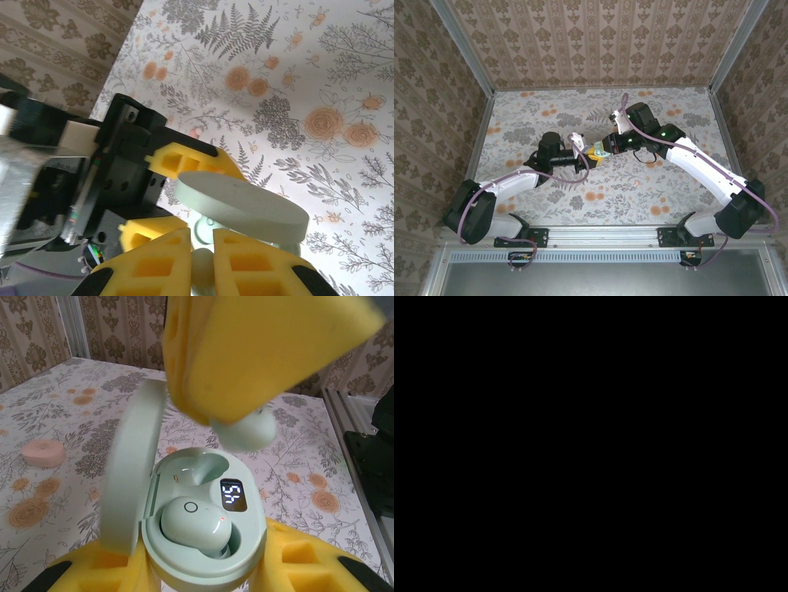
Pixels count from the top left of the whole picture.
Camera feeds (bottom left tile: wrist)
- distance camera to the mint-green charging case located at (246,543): 3 inches.
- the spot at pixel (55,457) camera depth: 14 inches.
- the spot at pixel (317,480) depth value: 15 inches.
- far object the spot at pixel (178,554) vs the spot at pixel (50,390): The spot at pixel (50,390).
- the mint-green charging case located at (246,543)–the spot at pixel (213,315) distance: 2 inches.
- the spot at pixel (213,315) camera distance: 2 inches.
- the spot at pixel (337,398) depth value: 24 inches.
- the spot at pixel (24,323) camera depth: 22 inches.
